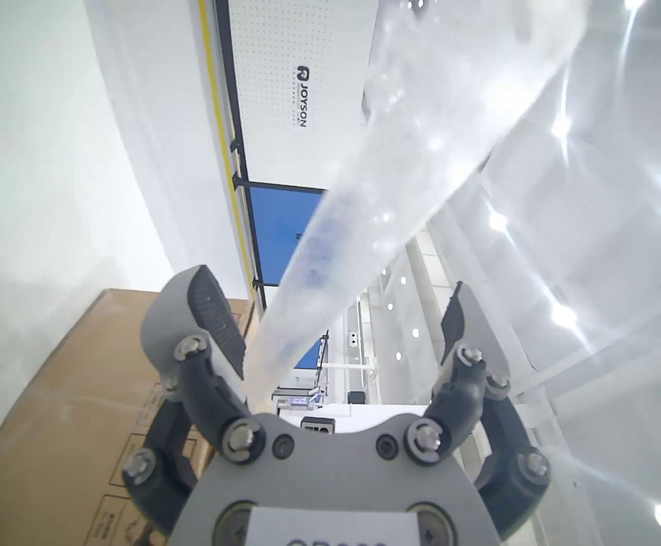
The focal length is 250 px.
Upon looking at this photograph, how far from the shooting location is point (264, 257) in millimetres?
2974

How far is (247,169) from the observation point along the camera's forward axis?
220.1 centimetres

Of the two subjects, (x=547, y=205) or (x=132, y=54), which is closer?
(x=132, y=54)

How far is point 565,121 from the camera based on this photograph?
346.2cm

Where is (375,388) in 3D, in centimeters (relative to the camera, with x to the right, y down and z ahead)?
(102.7, 296.7, 630.9)

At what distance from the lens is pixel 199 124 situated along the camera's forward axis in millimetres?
1511

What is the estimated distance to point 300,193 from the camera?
236.6 cm

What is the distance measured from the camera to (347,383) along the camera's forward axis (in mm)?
6257

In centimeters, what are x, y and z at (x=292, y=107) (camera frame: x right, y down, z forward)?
(-33.3, -126.0, 184.0)

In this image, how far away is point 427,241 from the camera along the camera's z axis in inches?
275.48

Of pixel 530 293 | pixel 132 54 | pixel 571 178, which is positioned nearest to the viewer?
pixel 132 54

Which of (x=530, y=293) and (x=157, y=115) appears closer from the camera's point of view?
(x=157, y=115)

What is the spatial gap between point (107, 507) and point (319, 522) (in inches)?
7.31

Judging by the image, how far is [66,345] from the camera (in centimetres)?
20.4

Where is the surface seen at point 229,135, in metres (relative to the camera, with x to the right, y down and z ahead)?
(-0.871, -1.125, 1.965)

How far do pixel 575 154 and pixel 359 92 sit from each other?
388.3 centimetres

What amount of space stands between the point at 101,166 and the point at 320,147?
2.052m

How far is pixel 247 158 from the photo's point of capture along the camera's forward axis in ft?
6.983

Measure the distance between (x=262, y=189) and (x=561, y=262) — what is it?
4.650m

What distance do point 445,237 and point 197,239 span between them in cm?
614.3

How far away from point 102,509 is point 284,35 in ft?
7.187

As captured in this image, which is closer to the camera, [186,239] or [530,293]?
[186,239]

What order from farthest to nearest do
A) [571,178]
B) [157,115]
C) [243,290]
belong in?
[571,178], [243,290], [157,115]
